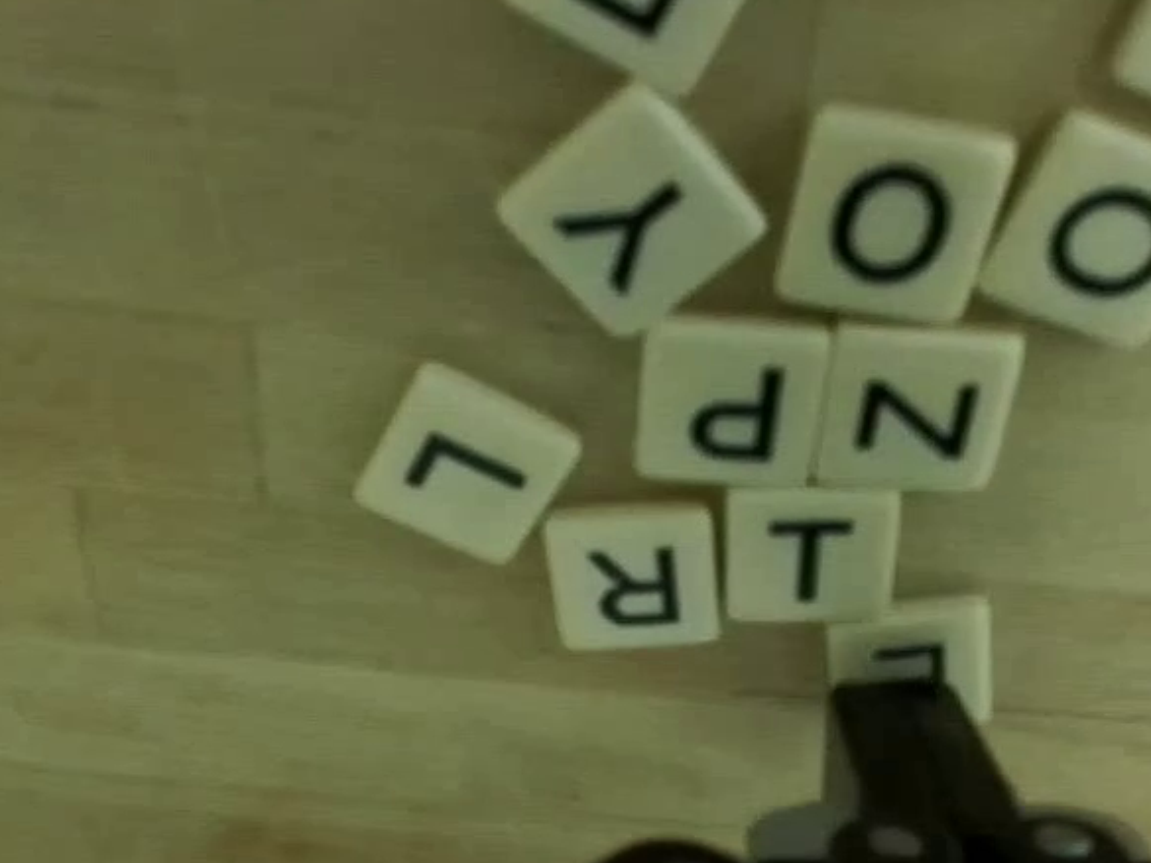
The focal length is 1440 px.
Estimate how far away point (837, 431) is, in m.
0.148
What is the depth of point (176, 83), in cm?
13.1
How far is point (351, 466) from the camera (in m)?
0.158
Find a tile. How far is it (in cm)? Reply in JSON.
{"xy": [628, 213], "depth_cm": 13.3}
